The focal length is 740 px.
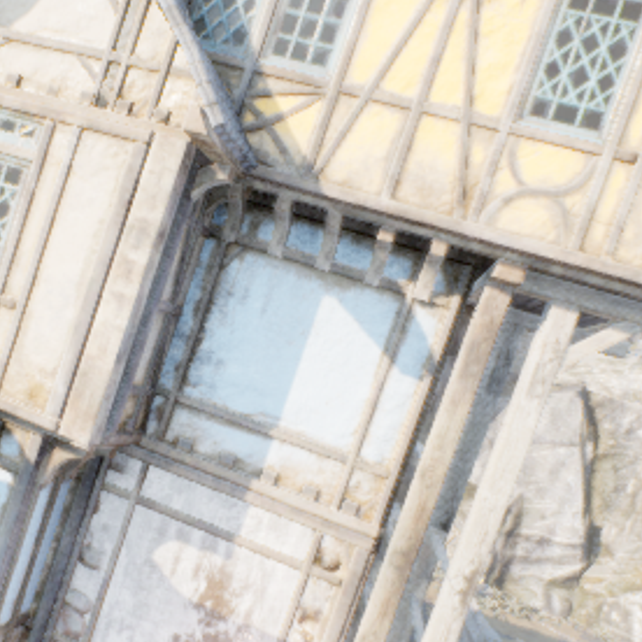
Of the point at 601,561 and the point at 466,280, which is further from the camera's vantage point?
the point at 601,561

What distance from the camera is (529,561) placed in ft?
131

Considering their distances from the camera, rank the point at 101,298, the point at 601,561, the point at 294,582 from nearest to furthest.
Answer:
the point at 101,298
the point at 294,582
the point at 601,561

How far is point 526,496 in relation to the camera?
41715 millimetres

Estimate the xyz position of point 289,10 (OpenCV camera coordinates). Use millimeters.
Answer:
(-367, -2985, 7503)

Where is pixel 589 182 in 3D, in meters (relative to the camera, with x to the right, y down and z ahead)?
(2.26, -1.18, 7.19)

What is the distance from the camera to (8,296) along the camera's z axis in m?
7.01

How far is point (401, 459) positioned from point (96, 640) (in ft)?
12.7

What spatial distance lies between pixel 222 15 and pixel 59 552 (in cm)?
592

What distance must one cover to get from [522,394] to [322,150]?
2986 mm

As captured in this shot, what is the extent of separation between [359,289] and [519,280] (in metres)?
1.50

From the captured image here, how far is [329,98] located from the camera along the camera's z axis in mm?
7369

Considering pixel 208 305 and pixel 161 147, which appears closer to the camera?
pixel 161 147

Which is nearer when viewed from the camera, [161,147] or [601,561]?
[161,147]

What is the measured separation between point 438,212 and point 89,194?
10.8ft

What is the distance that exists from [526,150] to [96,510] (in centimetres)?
560

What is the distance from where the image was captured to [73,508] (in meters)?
7.80

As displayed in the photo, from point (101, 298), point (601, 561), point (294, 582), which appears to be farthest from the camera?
point (601, 561)

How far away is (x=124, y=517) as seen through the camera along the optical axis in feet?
25.5

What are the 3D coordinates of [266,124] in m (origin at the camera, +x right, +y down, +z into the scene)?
(-0.58, -1.89, 7.41)

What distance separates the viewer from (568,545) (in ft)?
130

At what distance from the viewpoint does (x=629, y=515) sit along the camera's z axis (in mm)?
40093

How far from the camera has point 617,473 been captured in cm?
4198
